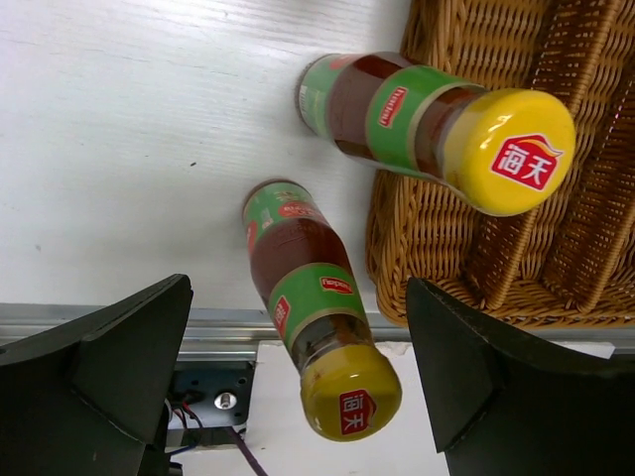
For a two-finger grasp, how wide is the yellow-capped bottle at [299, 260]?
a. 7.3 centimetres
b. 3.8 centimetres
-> b
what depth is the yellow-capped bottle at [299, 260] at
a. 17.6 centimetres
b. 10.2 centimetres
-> a
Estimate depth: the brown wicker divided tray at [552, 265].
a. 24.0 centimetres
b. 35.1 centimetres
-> b
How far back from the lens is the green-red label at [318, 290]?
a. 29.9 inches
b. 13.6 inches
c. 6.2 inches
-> c
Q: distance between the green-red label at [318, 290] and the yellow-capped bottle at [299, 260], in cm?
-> 2.4 centimetres
